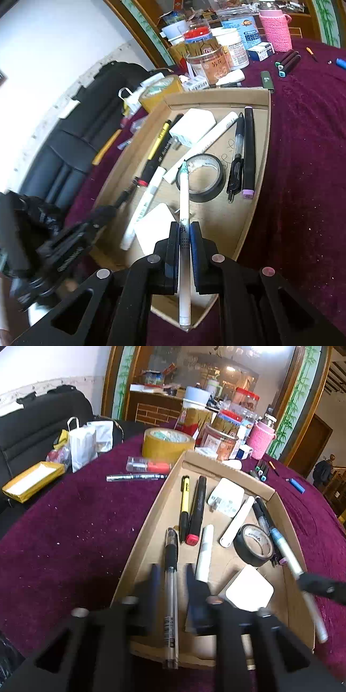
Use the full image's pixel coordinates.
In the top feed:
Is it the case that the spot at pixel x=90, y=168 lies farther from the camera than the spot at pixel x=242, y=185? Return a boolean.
true
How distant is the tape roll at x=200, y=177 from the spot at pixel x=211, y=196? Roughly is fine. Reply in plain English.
Roughly 0.04 meters in a straight line.
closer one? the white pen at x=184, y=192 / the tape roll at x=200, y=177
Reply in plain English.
The white pen, by the look of it.
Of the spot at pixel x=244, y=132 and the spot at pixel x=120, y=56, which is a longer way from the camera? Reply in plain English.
I'd go with the spot at pixel x=120, y=56.
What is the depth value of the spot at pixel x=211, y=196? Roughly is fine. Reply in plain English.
About 0.18 meters from the camera.
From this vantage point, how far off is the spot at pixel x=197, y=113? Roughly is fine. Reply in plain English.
It's roughly 0.24 meters from the lens.
